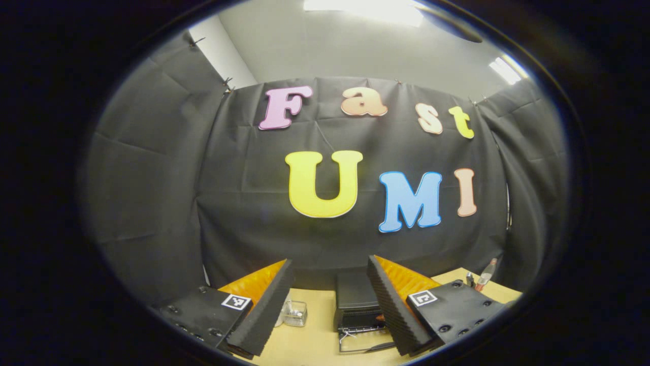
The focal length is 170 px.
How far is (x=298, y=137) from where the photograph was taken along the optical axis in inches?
29.98

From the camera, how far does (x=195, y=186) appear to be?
2.101 ft

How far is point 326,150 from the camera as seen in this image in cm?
74.4

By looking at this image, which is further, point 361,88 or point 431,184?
point 361,88

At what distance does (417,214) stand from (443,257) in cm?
35.5

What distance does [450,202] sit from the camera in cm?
68.4

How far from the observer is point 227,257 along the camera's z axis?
0.665 m

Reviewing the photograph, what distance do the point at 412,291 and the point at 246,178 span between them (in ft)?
2.568

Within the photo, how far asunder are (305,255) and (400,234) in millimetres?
450

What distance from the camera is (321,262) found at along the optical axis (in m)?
0.649

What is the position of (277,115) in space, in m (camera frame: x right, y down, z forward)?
(-0.267, -0.443, 0.793)

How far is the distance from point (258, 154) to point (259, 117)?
271 mm

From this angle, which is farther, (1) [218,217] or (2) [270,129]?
(2) [270,129]

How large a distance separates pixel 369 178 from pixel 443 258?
2.196ft

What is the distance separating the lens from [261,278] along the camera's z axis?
0.332 feet

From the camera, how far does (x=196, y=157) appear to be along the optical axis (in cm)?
64.7

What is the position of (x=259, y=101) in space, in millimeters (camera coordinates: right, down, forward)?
(-405, -591, 819)

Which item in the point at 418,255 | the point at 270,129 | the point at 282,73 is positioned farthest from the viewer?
the point at 282,73

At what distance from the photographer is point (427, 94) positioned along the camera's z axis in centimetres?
79.2

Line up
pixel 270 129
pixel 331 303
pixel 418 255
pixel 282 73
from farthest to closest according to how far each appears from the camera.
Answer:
pixel 282 73, pixel 270 129, pixel 418 255, pixel 331 303

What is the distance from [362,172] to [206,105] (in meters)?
1.045

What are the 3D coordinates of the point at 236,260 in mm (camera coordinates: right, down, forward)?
(-457, 431, 664)
